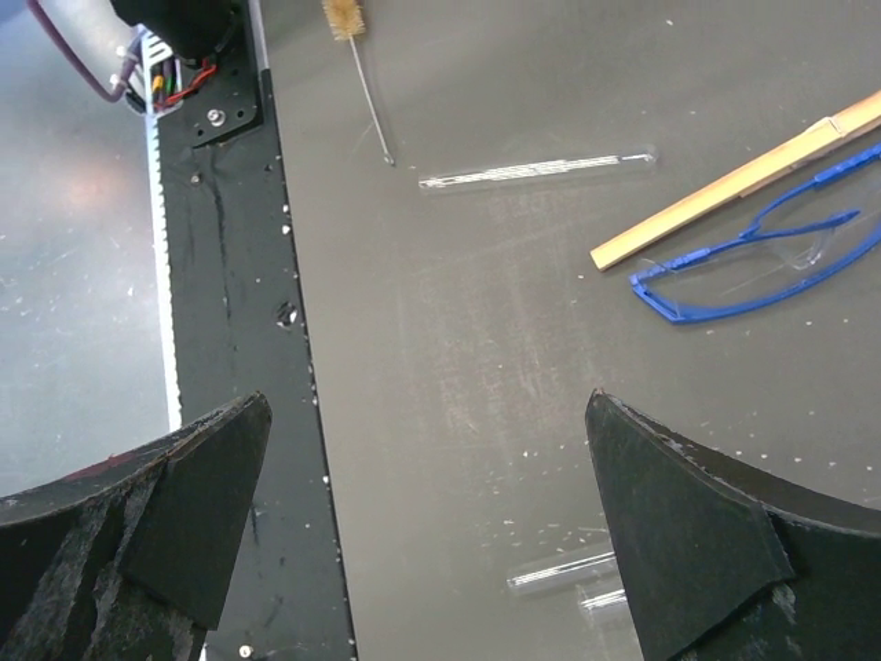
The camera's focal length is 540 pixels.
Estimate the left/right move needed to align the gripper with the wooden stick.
The lateral move that lines the hand up with the wooden stick is 147 mm to the right.
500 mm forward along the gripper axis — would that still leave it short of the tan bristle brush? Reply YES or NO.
NO.
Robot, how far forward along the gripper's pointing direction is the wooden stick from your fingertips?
The along-axis distance from the fingertips to the wooden stick works out to 167 mm.
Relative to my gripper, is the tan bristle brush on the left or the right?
Aligning the TCP with the tan bristle brush requires a shift to the left.
